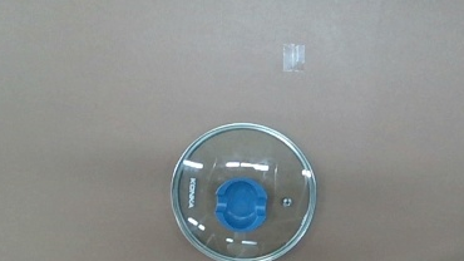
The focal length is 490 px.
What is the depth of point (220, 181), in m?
0.578
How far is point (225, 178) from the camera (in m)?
0.577
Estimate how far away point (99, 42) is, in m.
0.559
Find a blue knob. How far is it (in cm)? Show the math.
Pixel: (241, 205)
Endpoints: (242, 178), (242, 231)
Apparent span = 231 − 178 = 53 px
Real span ≈ 5.8 cm
Distance from the camera = focal length × real span ÷ apparent span = 490 × 5.8 ÷ 53 = 53.6 cm
